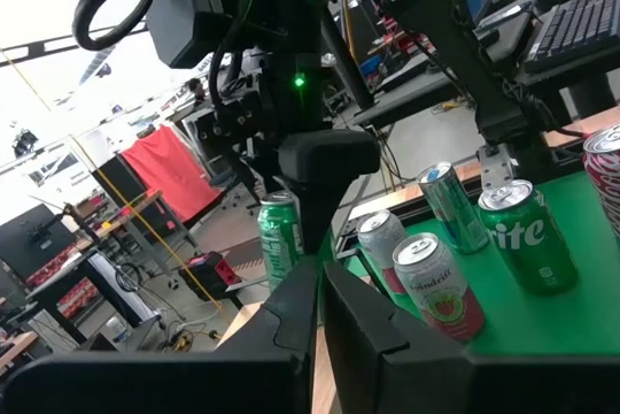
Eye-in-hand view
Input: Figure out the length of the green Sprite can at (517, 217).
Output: 0.132m
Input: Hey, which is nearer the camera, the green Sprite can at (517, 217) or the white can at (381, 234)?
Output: the green Sprite can
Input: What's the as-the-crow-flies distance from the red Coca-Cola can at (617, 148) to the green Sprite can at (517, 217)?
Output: 0.112m
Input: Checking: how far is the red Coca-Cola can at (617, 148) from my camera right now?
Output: 0.364m
